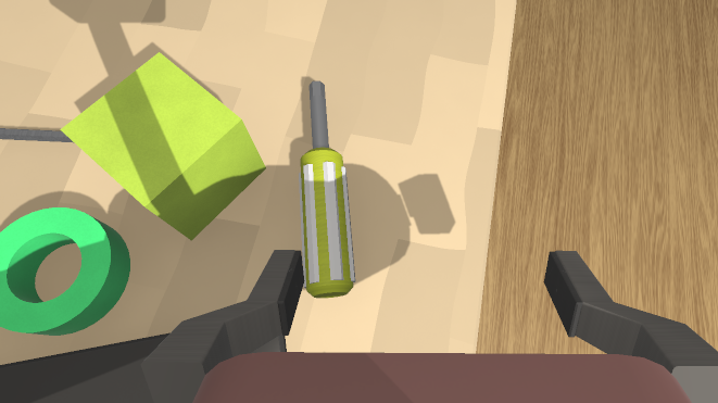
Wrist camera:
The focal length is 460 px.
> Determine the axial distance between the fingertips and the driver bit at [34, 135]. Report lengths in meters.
0.091
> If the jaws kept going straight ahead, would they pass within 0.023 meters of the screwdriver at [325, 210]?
No.
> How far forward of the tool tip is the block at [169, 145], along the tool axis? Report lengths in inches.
1.7
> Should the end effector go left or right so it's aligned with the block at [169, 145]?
left
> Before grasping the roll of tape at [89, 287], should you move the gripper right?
No.
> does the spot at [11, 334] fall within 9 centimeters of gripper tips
No.
